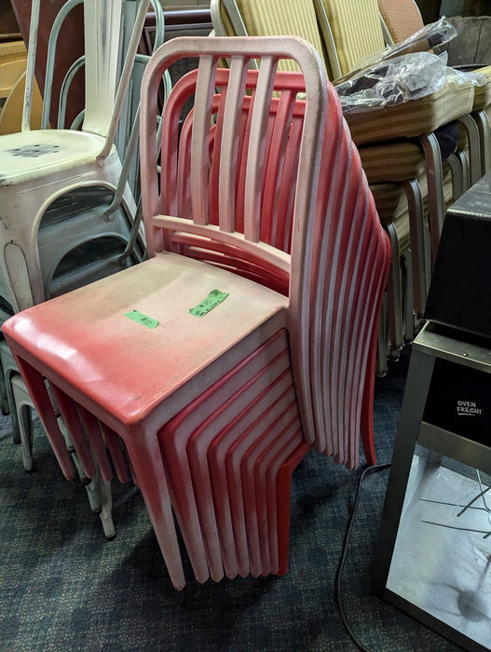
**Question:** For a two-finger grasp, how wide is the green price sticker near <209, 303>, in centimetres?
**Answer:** About 2.5 cm.

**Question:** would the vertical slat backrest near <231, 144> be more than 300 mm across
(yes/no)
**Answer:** yes

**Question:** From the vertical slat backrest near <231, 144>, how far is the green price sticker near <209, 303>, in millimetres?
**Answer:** 311 mm

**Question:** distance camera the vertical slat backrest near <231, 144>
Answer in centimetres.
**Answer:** I'd estimate 112.7 cm.

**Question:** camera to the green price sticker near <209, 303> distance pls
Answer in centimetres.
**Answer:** That's 113.9 cm.

